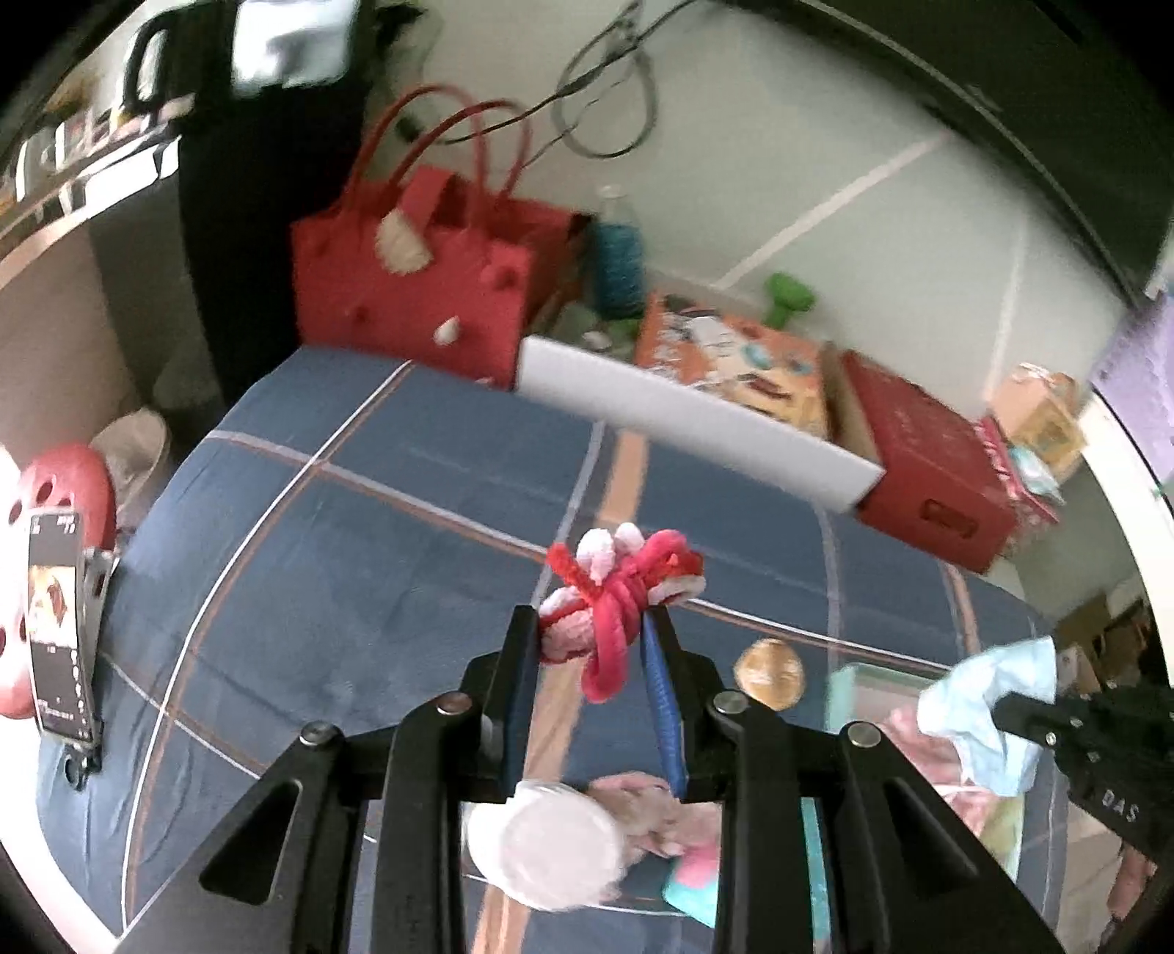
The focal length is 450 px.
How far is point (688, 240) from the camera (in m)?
0.580
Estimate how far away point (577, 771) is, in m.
0.232
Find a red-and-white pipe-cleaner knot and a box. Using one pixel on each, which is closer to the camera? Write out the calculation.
Red-and-white pipe-cleaner knot: pixel (621, 574), depth: about 12.5 cm
Box: pixel (764, 369), depth: about 49.8 cm
Comparison: 12.5 < 49.8
Closer to the camera: red-and-white pipe-cleaner knot
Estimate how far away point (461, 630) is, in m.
0.267
